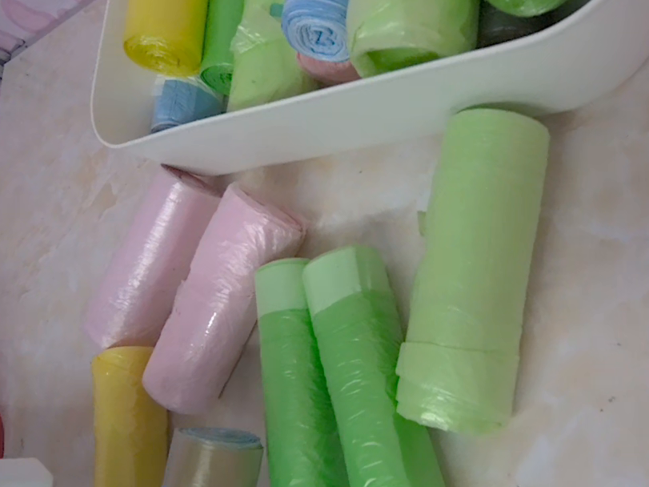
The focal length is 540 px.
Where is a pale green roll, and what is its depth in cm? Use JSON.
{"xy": [471, 270], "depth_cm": 23.6}
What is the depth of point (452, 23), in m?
0.225
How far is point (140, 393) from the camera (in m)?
0.365
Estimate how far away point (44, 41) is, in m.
0.618
